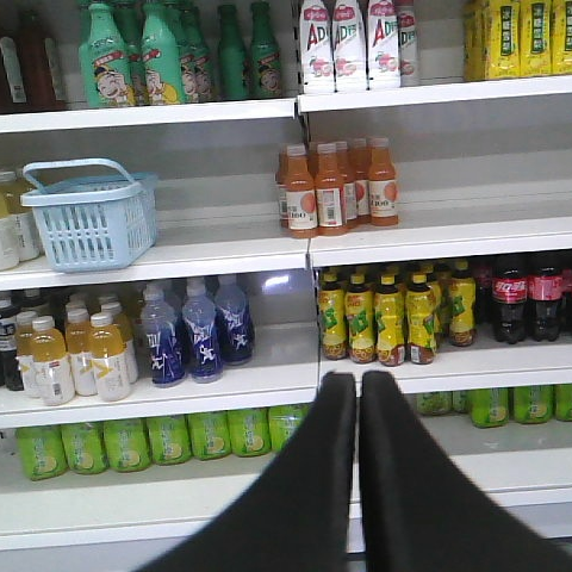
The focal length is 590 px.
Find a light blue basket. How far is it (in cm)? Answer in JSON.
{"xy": [95, 221], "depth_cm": 109.3}
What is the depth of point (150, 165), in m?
1.452
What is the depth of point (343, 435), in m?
0.092
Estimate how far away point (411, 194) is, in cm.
149.8
